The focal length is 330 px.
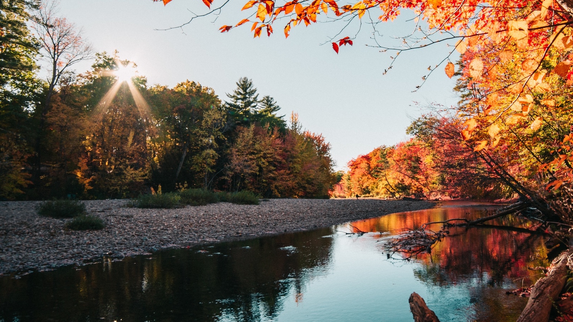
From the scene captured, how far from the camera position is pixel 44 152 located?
852 inches

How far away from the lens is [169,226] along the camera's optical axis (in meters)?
13.6

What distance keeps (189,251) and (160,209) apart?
6.18 meters

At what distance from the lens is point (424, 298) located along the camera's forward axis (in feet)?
19.0

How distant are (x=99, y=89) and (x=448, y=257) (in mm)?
24960

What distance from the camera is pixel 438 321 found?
2706mm

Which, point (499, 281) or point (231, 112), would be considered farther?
point (231, 112)

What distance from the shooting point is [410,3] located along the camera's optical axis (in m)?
3.99

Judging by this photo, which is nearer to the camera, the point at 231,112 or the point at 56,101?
the point at 56,101

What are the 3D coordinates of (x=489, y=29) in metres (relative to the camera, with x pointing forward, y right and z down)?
(2.73, 1.77, -1.13)

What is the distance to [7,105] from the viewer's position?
21465mm

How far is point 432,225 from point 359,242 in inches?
271

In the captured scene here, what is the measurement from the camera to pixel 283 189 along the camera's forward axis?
32.4 metres

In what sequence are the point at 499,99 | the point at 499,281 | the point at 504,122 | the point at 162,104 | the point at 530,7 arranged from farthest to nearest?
the point at 162,104 > the point at 499,281 > the point at 530,7 > the point at 499,99 > the point at 504,122

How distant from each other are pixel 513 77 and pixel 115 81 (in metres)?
25.4

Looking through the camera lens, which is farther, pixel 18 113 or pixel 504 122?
pixel 18 113

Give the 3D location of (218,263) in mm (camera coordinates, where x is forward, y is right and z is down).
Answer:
(9014, -1709, 2721)

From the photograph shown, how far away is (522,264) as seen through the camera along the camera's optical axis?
7226 millimetres

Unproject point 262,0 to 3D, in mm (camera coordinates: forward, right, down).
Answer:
(2394, -150, -1139)

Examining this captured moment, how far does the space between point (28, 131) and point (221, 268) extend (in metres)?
18.4

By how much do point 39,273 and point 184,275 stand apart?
3.32m

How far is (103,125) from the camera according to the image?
2118 centimetres

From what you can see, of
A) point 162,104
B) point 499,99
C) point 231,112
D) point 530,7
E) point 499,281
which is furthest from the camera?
point 231,112
